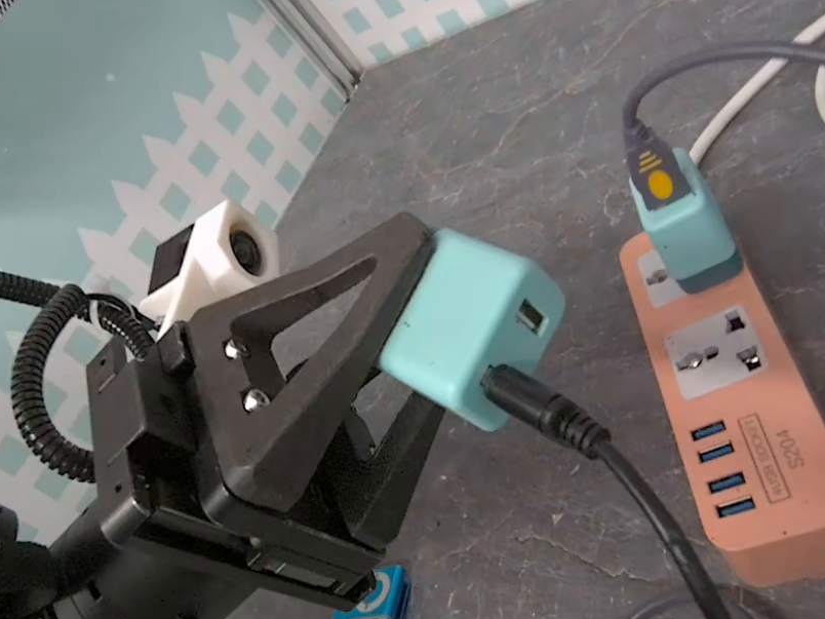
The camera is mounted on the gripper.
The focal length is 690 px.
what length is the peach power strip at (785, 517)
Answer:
160 mm
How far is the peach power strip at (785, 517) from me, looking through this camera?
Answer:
235 mm
